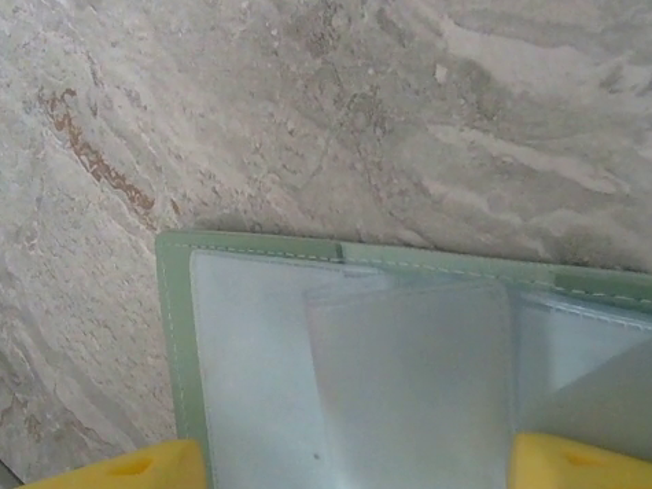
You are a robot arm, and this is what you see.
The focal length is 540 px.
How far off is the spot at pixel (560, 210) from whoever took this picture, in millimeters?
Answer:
approximately 83 millimeters
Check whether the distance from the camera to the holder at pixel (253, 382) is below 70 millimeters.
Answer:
no
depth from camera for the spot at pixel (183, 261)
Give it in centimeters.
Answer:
approximately 14.9 centimeters
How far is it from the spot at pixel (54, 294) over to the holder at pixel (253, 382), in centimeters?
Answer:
approximately 12.5 centimeters
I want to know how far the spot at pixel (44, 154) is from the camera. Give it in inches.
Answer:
approximately 7.8 inches
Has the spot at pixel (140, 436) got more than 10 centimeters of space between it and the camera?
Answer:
yes
